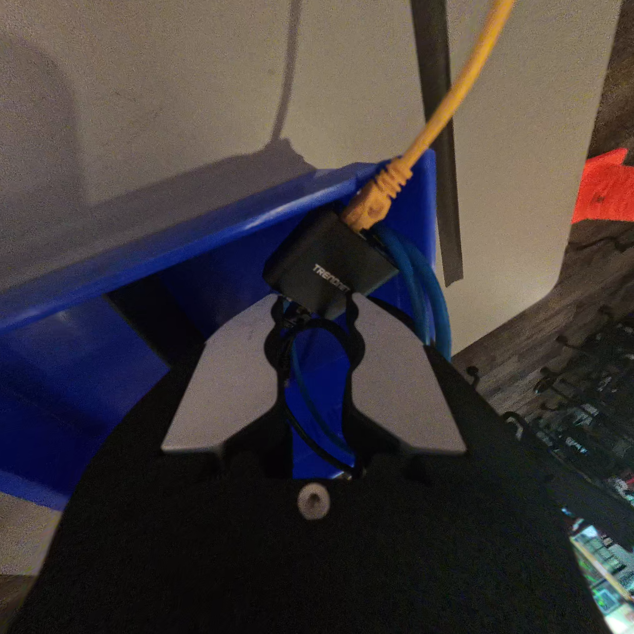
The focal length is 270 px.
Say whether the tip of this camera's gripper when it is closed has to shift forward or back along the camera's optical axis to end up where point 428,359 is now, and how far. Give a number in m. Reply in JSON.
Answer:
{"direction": "back", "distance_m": 0.056}

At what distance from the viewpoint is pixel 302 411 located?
0.857ft

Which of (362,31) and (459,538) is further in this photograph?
(362,31)

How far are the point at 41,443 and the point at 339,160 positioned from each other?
0.30 meters

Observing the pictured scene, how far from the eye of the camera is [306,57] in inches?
6.11

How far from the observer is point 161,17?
0.419ft

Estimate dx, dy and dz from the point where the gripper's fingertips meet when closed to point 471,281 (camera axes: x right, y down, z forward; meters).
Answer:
(0.183, -0.032, 0.171)

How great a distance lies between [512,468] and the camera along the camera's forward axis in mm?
58

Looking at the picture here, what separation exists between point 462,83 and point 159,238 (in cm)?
13.8

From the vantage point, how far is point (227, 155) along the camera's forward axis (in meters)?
0.17

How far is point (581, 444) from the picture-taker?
3243mm

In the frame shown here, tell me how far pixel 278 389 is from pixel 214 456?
23 millimetres

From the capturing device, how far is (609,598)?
359.9 centimetres

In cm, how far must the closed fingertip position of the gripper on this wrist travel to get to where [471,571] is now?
11.6

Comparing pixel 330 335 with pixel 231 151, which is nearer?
pixel 231 151

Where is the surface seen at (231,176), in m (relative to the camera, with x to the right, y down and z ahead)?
(-0.055, -0.091, 0.172)

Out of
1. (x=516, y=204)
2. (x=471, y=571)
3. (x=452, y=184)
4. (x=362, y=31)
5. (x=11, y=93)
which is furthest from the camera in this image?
(x=516, y=204)

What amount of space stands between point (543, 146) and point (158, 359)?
1.292 ft

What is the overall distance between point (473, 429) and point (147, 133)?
0.20 metres

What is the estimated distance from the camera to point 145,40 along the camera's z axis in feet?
0.43

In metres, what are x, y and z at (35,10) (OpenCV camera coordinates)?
(-0.121, -0.132, 0.114)

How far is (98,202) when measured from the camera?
155 mm

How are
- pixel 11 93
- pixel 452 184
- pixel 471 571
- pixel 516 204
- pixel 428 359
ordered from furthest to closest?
1. pixel 516 204
2. pixel 452 184
3. pixel 11 93
4. pixel 428 359
5. pixel 471 571

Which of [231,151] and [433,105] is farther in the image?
[433,105]

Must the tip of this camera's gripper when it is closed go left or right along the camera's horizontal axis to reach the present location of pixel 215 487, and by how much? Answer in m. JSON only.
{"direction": "left", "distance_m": 0.019}

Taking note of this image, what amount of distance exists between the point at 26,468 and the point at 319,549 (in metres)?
0.25

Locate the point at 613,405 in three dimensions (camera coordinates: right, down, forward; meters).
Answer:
(2.129, 0.638, 1.913)
